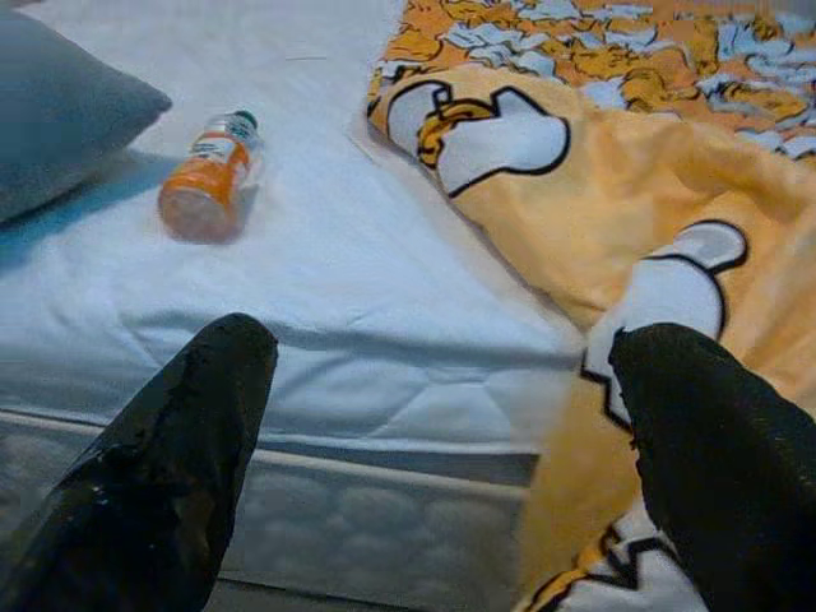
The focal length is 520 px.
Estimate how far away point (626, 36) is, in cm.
94.9
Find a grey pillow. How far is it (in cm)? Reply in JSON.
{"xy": [72, 109], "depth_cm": 40.4}
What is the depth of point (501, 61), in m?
0.77
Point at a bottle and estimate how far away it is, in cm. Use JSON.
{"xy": [199, 203], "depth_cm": 40.8}
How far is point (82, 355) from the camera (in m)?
0.37
